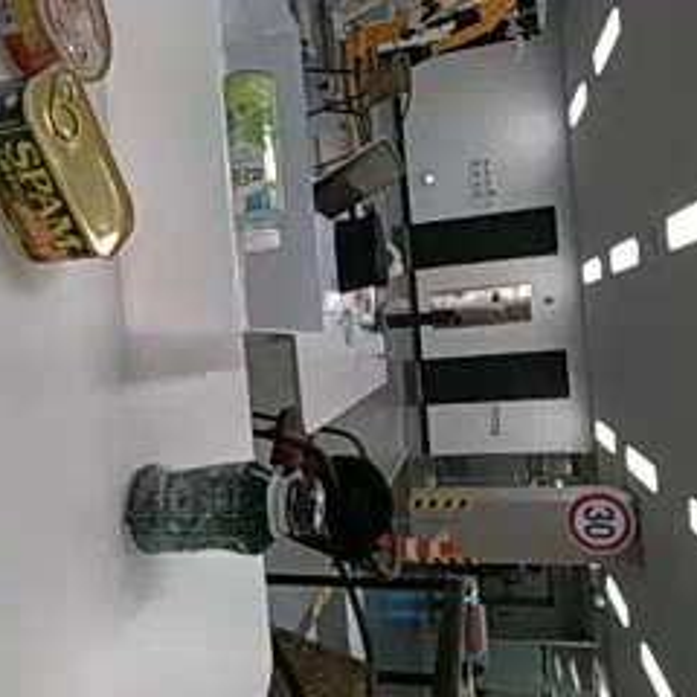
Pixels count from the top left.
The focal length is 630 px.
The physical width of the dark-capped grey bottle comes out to 56 millimeters.
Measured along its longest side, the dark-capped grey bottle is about 138 millimeters.
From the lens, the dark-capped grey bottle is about 419 millimeters away.
